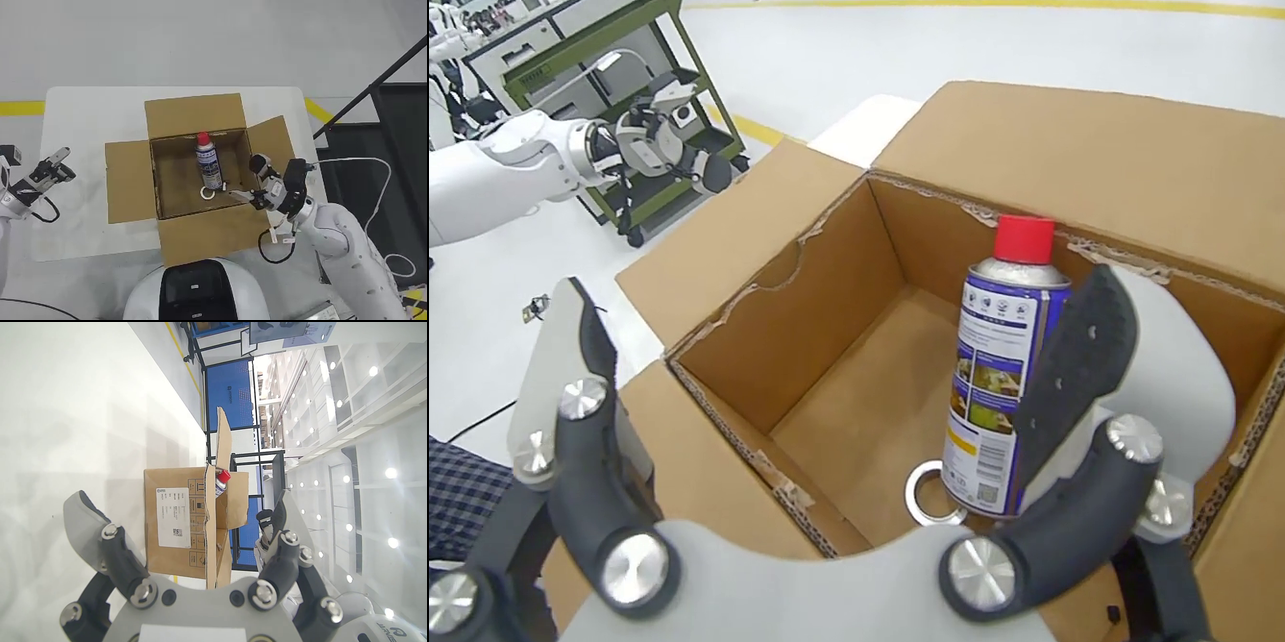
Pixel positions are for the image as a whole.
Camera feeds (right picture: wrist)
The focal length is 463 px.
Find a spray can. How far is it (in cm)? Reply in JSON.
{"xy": [998, 382], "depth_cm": 28.1}
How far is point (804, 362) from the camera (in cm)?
43.2
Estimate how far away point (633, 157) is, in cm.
53.2
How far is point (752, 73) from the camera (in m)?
3.06
